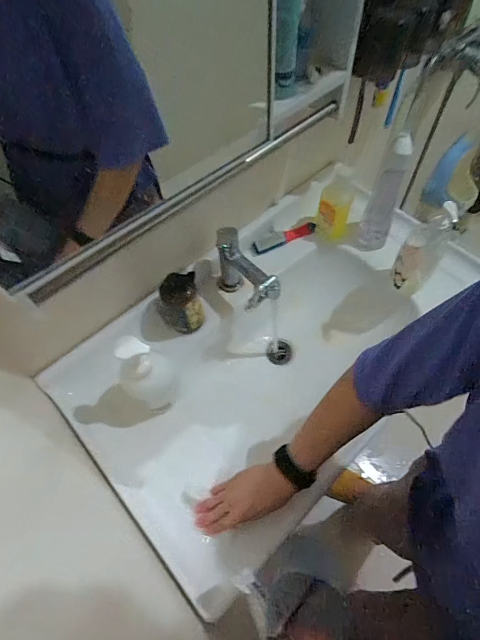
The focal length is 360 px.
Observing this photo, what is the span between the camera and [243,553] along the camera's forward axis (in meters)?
0.521

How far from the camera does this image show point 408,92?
89.0 cm

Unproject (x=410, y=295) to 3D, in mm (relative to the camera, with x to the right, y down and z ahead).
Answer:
(356, -51, 751)

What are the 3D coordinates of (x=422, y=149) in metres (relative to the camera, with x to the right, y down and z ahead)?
(0.564, -0.528, 1.111)

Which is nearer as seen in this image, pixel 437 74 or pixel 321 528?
pixel 321 528

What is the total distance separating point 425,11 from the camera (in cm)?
59.1

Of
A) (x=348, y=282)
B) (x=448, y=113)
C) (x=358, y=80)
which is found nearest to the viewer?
(x=358, y=80)

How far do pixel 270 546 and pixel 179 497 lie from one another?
0.159m

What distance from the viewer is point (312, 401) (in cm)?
76.8

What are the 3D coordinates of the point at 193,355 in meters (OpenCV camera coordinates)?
(-0.093, 0.070, 0.715)

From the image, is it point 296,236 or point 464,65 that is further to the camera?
point 464,65

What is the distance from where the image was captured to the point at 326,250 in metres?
0.797

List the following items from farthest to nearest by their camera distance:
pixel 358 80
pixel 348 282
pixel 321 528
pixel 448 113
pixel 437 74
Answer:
pixel 448 113 → pixel 437 74 → pixel 348 282 → pixel 358 80 → pixel 321 528

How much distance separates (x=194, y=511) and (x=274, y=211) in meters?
0.604

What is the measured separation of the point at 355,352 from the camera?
2.616 ft

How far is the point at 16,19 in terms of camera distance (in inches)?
23.52

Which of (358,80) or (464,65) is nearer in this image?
(358,80)

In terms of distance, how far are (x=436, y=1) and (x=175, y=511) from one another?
92.4 cm

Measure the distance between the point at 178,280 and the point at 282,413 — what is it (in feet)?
1.137

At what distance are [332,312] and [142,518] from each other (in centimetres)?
54.7

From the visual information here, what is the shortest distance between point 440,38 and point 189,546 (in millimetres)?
994

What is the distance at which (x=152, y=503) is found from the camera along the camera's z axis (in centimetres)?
56.2

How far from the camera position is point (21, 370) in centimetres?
59.6
